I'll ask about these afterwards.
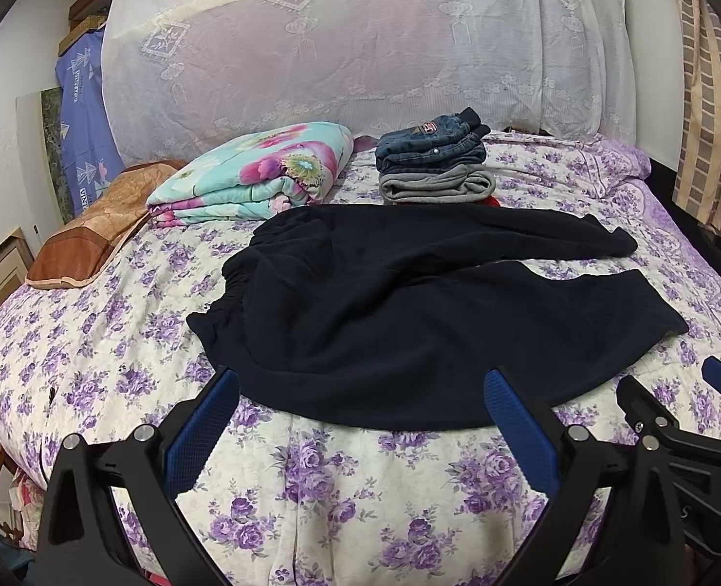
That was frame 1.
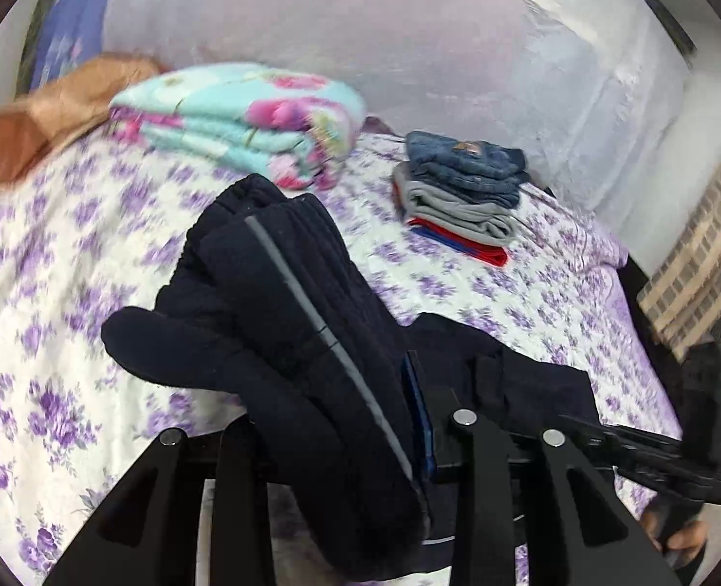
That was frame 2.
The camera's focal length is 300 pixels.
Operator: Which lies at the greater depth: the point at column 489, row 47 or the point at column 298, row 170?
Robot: the point at column 489, row 47
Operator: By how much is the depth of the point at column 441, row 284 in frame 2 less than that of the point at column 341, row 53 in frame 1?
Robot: 25.2 cm
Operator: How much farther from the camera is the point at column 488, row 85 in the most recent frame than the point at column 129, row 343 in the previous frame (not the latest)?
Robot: 29.5 cm
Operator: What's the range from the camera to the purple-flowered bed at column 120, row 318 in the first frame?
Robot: 33.6 cm
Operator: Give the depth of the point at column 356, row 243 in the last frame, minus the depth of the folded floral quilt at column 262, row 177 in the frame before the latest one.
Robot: -13.9 cm
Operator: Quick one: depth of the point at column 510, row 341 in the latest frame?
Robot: 36.2 cm
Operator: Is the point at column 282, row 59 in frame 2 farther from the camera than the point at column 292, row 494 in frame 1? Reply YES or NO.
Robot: YES
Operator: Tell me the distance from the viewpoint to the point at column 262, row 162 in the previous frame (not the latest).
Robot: 51.4 cm
